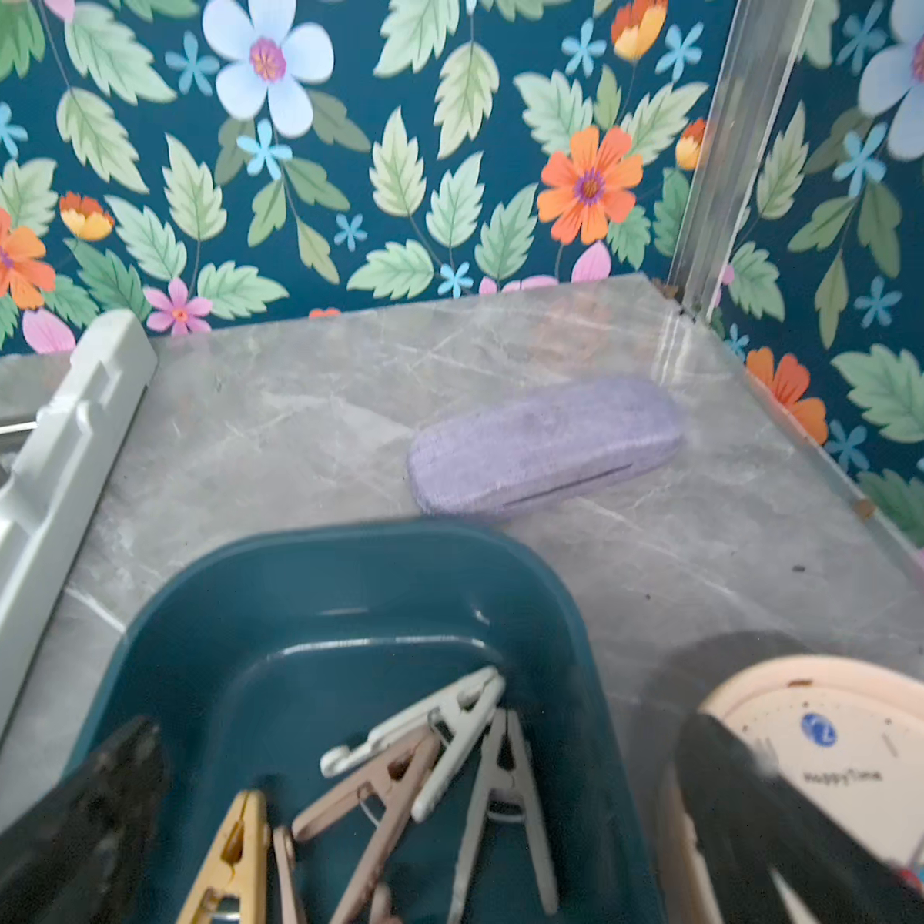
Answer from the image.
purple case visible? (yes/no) yes
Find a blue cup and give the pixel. blue cup not found
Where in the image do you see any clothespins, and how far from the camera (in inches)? (x=413, y=792), 7.2 inches
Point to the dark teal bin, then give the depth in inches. (x=334, y=607), 8.8 inches
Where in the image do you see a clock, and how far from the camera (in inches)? (x=894, y=768), 6.4 inches
